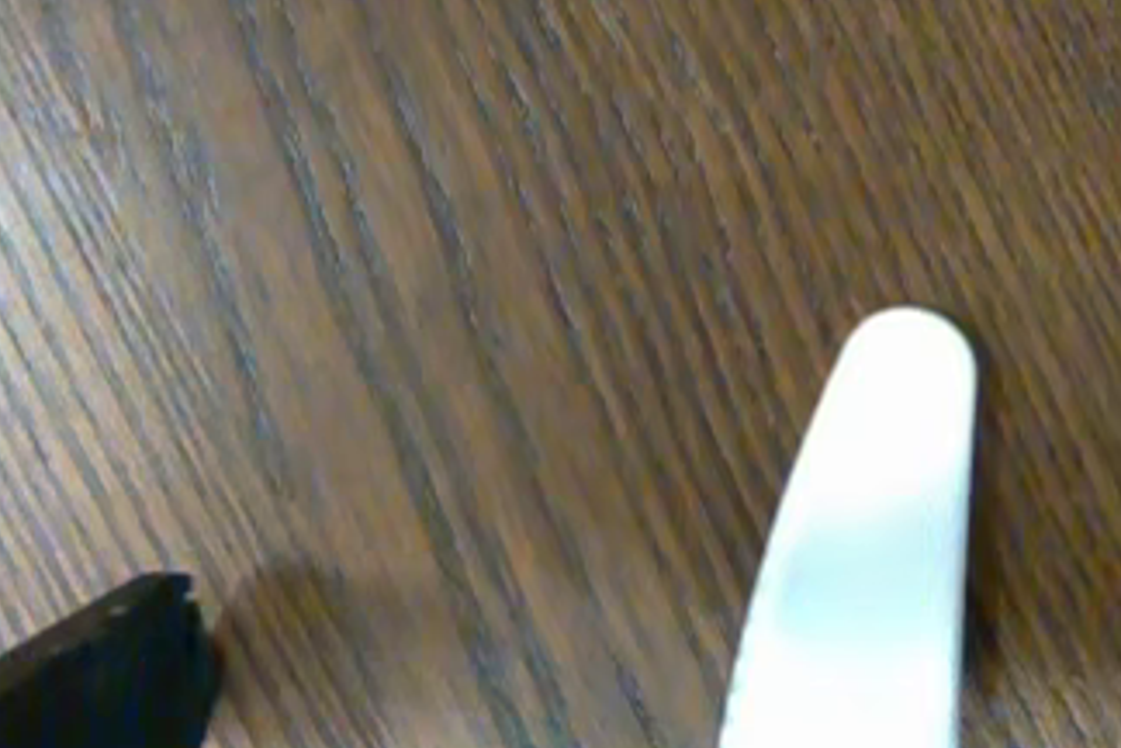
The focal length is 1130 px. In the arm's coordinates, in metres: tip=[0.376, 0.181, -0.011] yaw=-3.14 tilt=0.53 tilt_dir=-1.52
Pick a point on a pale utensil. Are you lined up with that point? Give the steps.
Pale utensil: at (856, 580)
Spot straight below the gripper: (694, 612)
Offset right in the picture ≈ 0.015 m
Offset up in the picture ≈ 0.004 m
Picture right, in the arm's axes = (cos(yaw), sin(yaw)) = (cos(-3.14), sin(-3.14)) = (-1.000, -0.002)
Picture up, in the arm's axes = (-sin(yaw), cos(yaw)) = (0.002, -1.000)
Move = offset right × picture right + offset up × picture up = 0.015 × (-1.000, -0.002) + 0.004 × (0.002, -1.000) = (-0.015, -0.004) m
Target = tip + move = (0.376, 0.181) + (-0.015, -0.004) = (0.361, 0.177) m
Distance to move = √((-0.015)² + (-0.004)²) = 0.016 m
Lined up (within 0.02 m)? 0.016 < 0.02, so yes
